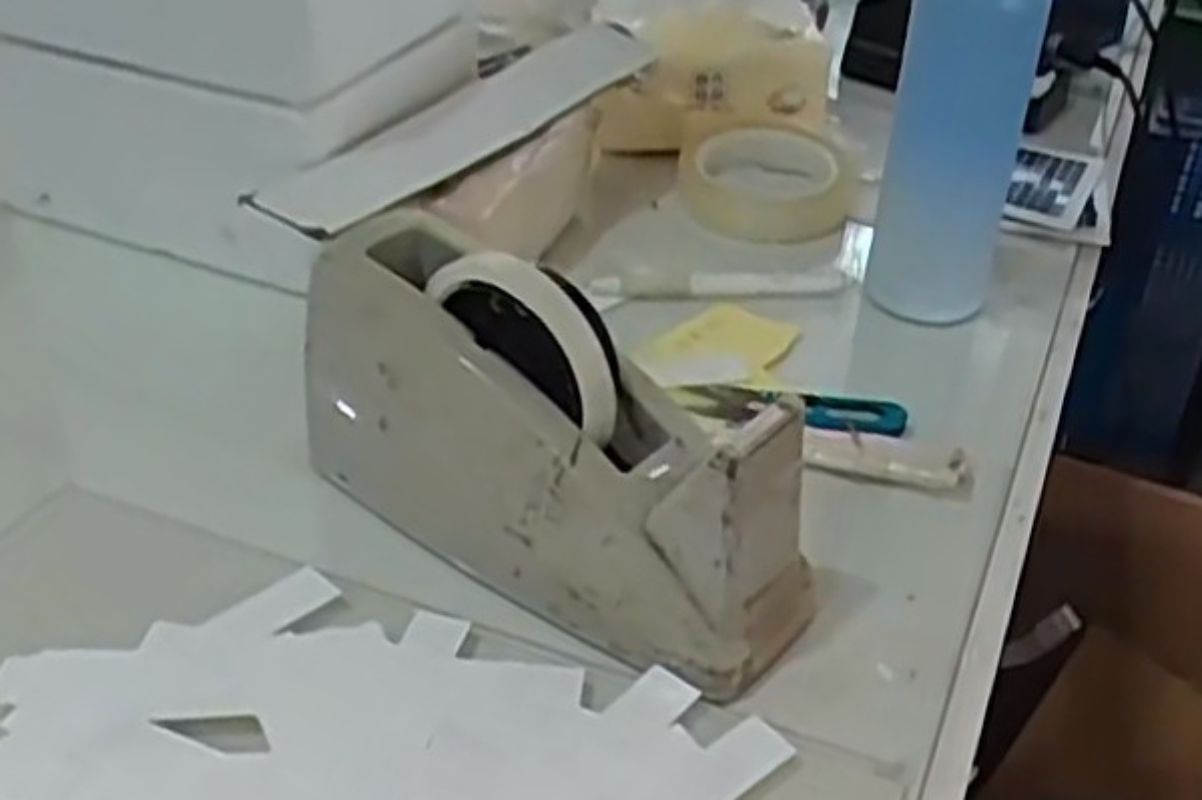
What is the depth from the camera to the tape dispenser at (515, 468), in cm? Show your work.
Edges: (304, 337), (816, 605)
Actual span parallel to the image plane ≈ 21.9 cm
Span in pixels = √((816 - 304)² + (605 - 337)²) = 578 px
Focal length ≈ 1320 px
Depth = focal length · actual span / span in pixels = 1320 · 21.9 / 578 = 50.0 cm
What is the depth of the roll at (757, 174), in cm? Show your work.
Edges: (677, 179), (859, 188)
Actual span parallel to the image plane ≈ 11.0 cm
Span in pixels = √((859 - 677)² + (188 - 179)²) = 182 px
Depth = focal length · actual span / span in pixels = 1320 · 11.0 / 182 = 79.8 cm
